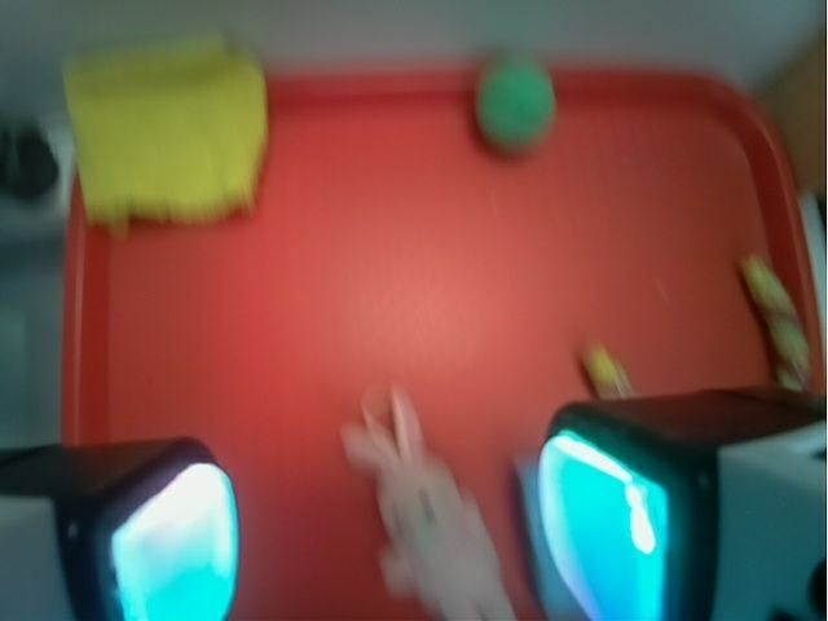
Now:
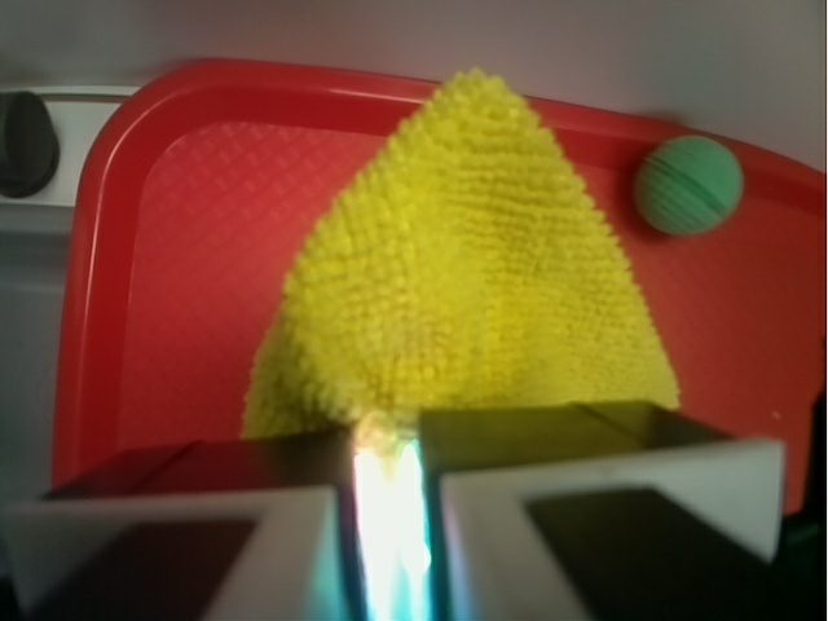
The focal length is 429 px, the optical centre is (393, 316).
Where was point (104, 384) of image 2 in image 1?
[124, 306]
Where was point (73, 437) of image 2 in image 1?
[102, 345]
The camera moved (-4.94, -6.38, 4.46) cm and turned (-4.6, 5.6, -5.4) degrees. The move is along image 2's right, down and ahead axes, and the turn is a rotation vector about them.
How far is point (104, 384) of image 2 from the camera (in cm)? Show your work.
Same point in image 1: (124, 306)
Lens distortion: too large to triangulate
Depth ≈ 16.1 cm
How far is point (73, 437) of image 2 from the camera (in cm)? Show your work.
Same point in image 1: (102, 345)
Lens distortion: too large to triangulate
Depth ≈ 15.6 cm
